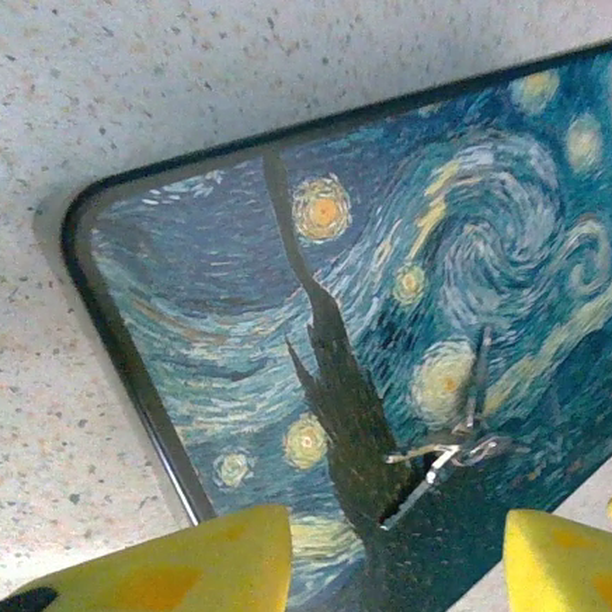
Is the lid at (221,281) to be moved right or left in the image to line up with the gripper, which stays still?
right
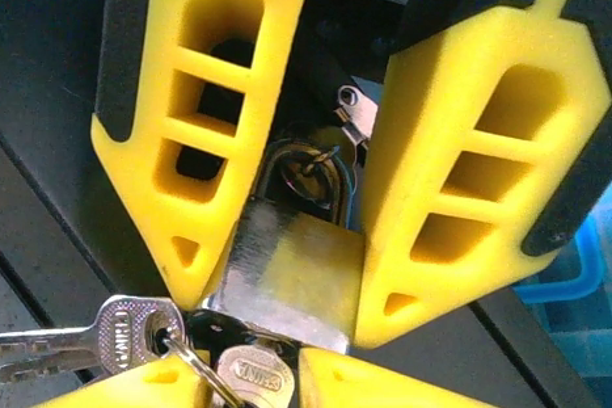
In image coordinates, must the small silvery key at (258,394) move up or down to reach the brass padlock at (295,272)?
up
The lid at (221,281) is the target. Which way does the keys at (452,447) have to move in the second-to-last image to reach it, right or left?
left
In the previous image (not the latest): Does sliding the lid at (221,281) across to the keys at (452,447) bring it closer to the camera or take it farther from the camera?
farther
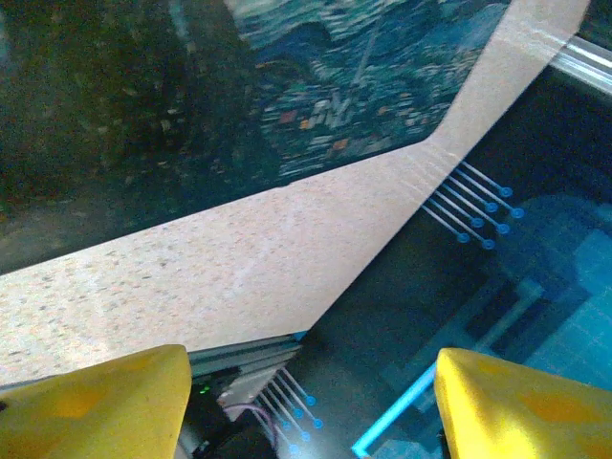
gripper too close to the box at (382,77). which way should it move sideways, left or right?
left
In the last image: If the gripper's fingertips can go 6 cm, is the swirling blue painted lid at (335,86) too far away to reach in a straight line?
yep
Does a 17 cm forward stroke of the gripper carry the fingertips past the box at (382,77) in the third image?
yep
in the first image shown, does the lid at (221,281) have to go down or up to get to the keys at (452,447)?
down
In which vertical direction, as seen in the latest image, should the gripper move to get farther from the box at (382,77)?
down
